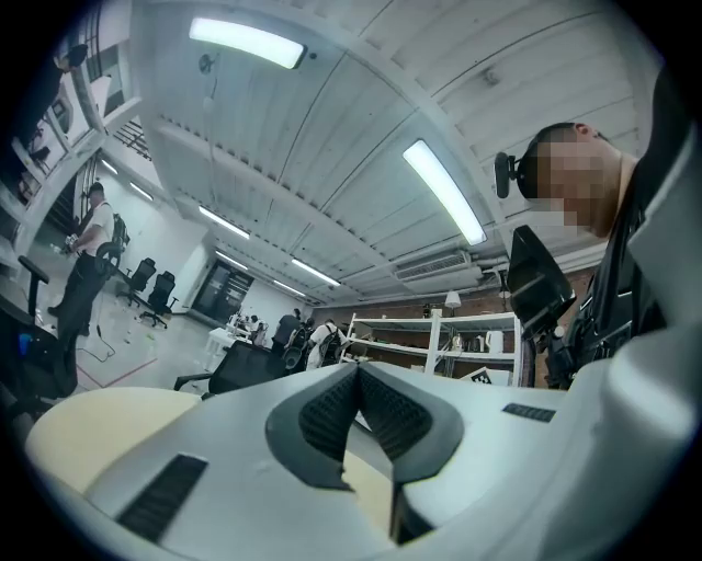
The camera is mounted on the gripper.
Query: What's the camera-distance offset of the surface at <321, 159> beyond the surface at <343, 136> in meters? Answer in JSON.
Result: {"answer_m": 0.29}
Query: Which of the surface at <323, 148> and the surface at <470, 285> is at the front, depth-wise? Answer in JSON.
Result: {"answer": "surface at <323, 148>"}
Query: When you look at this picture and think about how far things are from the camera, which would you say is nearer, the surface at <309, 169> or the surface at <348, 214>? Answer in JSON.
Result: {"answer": "surface at <309, 169>"}
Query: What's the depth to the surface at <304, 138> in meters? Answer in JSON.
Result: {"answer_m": 1.40}
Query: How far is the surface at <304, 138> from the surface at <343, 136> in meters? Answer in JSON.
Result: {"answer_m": 0.44}
